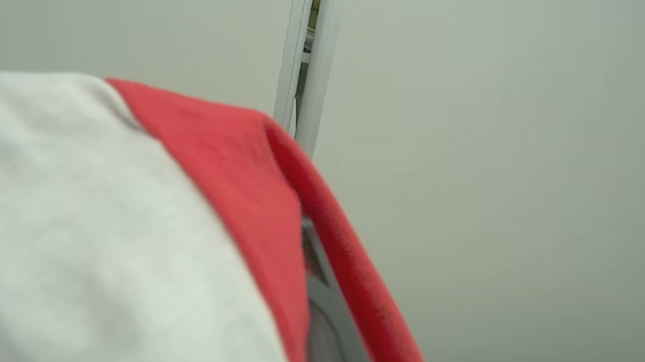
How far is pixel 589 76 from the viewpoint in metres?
0.78

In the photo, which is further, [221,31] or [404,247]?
[404,247]

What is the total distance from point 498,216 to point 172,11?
67.3 centimetres

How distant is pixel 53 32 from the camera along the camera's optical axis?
0.52 m

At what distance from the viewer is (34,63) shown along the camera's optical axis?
0.52 metres

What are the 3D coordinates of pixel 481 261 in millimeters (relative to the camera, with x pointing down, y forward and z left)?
(160, 813, -310)

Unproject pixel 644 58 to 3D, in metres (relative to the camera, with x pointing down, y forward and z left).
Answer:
(-0.232, 0.809, -0.609)

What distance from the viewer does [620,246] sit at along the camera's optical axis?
90.5 centimetres

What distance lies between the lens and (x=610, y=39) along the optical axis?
77.9 centimetres

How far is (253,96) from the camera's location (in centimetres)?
62.5

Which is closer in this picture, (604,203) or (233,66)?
(233,66)

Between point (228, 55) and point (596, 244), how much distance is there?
2.746 ft

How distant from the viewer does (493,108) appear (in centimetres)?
74.4

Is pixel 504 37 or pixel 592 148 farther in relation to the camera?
pixel 592 148

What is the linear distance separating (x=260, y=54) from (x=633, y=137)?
75.6cm

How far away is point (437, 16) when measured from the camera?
2.229 ft

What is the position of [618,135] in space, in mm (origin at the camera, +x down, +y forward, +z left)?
(-90, 834, -578)

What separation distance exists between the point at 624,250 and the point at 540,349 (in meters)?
0.28

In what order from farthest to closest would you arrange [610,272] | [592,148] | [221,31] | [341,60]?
[610,272], [592,148], [341,60], [221,31]

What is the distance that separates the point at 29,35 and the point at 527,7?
773mm

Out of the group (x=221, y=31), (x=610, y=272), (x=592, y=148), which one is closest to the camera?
(x=221, y=31)

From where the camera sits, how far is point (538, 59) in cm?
74.7

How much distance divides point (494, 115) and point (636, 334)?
27.85 inches
